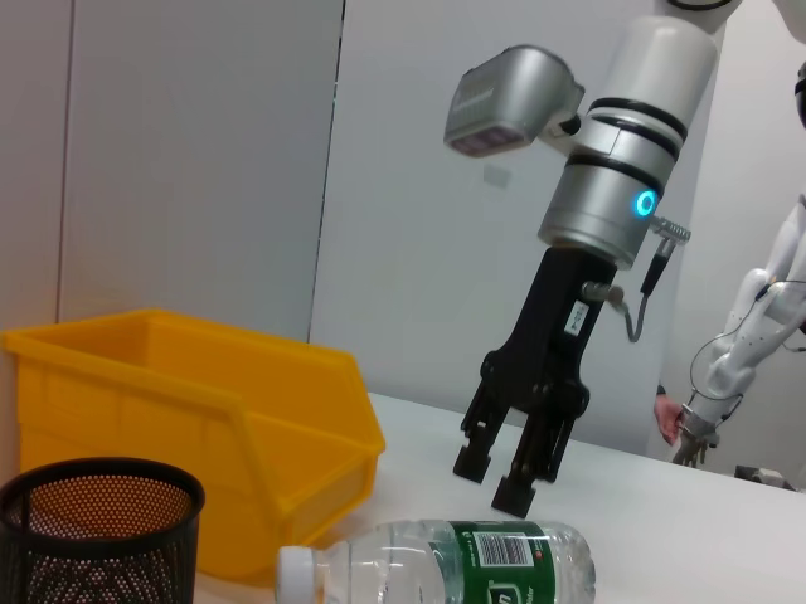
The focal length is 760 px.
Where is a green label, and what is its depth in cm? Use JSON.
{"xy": [508, 565], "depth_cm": 41.8}
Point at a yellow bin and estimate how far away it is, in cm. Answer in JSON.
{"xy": [267, 415], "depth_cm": 57.1}
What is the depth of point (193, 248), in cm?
67.1
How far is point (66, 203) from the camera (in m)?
0.53
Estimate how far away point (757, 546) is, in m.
0.60
